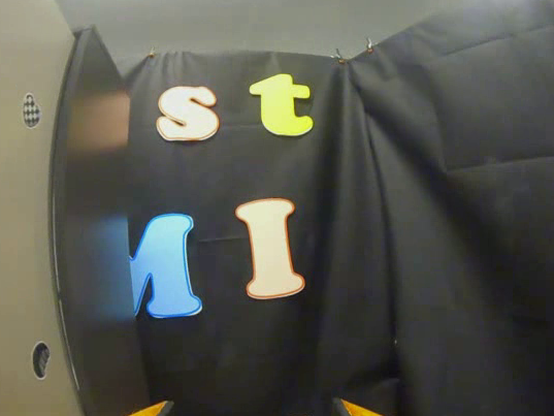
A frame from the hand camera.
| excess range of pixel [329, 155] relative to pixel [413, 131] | 45 millimetres. |
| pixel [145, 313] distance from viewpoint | 203 millimetres. |
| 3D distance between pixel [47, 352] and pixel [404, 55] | 305 millimetres. |
